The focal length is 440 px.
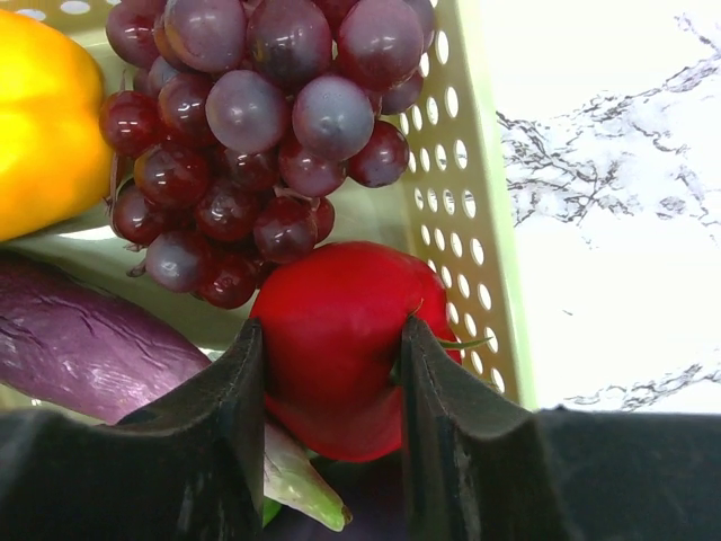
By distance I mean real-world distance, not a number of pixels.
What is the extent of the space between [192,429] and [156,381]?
87 millimetres

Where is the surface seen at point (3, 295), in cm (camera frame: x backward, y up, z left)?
(-14.2, -0.7, 11.7)

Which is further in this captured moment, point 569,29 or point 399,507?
point 569,29

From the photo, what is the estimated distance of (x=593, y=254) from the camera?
0.221 metres

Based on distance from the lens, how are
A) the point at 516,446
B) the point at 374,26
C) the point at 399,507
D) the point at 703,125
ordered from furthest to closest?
the point at 703,125
the point at 399,507
the point at 374,26
the point at 516,446

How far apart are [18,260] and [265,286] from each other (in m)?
0.090

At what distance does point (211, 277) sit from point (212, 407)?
0.244ft

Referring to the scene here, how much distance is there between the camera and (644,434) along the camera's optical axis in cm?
3.2

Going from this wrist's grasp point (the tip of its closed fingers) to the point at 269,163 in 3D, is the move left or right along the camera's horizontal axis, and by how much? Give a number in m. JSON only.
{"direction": "left", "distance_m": 0.022}

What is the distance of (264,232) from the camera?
0.142 m

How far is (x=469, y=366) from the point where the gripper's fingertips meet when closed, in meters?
0.054

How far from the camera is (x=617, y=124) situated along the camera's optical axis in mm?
209

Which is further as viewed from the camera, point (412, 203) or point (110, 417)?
point (412, 203)

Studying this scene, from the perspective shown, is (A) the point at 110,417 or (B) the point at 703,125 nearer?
(A) the point at 110,417

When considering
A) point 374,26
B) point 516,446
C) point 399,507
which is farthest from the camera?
point 399,507

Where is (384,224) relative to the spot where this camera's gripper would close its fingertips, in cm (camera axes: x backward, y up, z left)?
(-5.0, 4.1, -1.5)

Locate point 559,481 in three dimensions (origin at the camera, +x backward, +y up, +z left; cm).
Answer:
(-3.5, -1.6, -1.5)

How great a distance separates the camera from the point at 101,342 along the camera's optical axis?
14.0cm

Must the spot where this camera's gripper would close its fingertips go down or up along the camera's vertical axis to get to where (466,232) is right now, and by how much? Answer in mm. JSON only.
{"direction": "up", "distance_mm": 32}

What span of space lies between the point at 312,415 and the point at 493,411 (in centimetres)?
7.5

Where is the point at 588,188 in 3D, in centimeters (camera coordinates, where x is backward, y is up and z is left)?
(-21.3, 4.1, -10.9)

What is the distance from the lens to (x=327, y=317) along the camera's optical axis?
0.129 meters

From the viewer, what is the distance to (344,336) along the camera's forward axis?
0.128 m

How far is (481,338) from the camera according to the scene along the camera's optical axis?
5.92 inches

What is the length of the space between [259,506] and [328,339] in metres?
0.046

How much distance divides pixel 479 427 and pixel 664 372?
0.784 ft

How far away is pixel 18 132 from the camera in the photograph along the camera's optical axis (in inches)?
4.76
